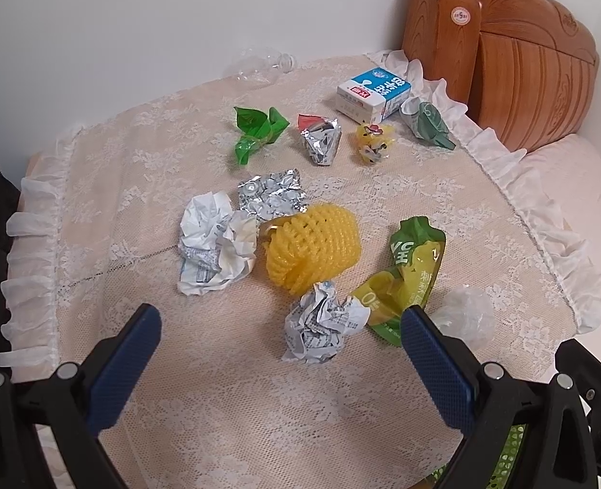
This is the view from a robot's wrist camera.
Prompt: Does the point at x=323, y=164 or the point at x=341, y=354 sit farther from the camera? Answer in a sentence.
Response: Of the point at x=323, y=164 and the point at x=341, y=354, the one sitting further away is the point at x=323, y=164.

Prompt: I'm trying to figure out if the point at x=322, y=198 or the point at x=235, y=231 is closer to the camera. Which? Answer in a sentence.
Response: Looking at the point at x=322, y=198 and the point at x=235, y=231, the camera sits closer to the point at x=235, y=231.

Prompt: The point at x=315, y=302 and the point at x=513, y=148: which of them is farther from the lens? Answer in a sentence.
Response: Comparing how far the point at x=315, y=302 and the point at x=513, y=148 are from the camera, the farther is the point at x=513, y=148.

